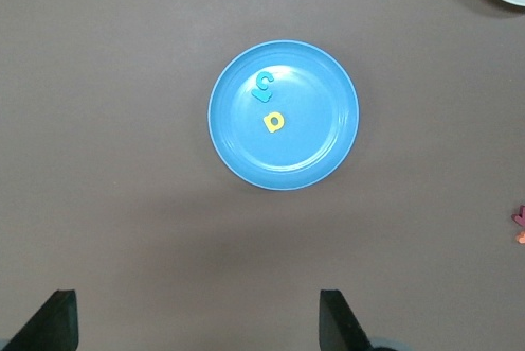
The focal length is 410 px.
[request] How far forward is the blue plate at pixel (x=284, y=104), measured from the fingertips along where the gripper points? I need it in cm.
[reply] Around 40.0 centimeters to go.
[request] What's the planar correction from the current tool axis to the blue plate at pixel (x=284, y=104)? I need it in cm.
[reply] To line the gripper up with the blue plate at pixel (x=284, y=104) in its own frame, it should move 8.9 centimeters to the right and 8.0 centimeters up.
